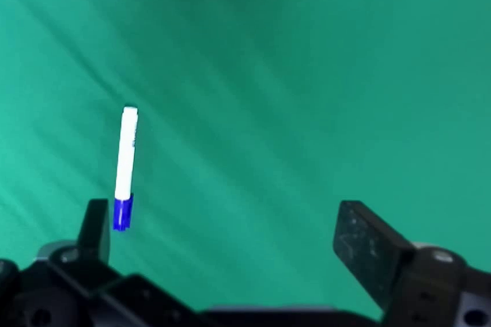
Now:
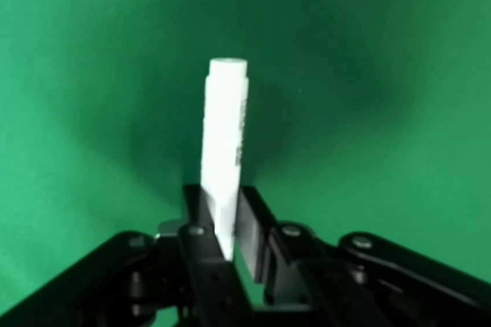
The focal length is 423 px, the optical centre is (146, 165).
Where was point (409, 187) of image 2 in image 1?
[193, 178]
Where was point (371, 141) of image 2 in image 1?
[174, 158]
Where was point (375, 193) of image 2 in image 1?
[179, 180]
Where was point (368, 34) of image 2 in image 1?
[167, 117]
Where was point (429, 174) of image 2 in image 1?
[200, 173]
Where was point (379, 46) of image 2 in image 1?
[172, 121]
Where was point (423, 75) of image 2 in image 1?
[191, 133]
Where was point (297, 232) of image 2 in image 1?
on the gripper
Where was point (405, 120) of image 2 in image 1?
[187, 150]
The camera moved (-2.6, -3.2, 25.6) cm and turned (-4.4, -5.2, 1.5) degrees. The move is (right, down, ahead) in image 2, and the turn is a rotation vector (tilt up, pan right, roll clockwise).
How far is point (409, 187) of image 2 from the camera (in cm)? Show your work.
In image 1: (193, 178)
Lens distortion: small
With the camera's turn undone = (193, 178) rotated by (4.4, 5.2, -1.5) degrees = (232, 144)
Disparity in x = 232 − 409 = -177 px
Pixels from centre = 232 − 146 = 86 px
Depth = (focal length × move right − pixels from centre × move ahead) ÷ disparity = (423 × (-2.6) − 86 × 25.6) ÷ (-177) = (-1099.8 − 2201.6) ÷ (-177) = -3301.4 ÷ (-177) = 18.7 cm
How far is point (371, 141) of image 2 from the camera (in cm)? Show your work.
In image 1: (174, 158)
Lens distortion: small
With the camera's turn undone = (174, 158) rotated by (4.4, 5.2, -1.5) degrees = (212, 124)
Disparity in x = 212 − 371 = -159 px
Pixels from centre = 212 − 146 = 66 px
Depth = (focal length × move right − pixels from centre × move ahead) ÷ disparity = (423 × (-2.6) − 66 × 25.6) ÷ (-159) = (-1099.8 − 1689.6) ÷ (-159) = -2789.4 ÷ (-159) = 17.5 cm
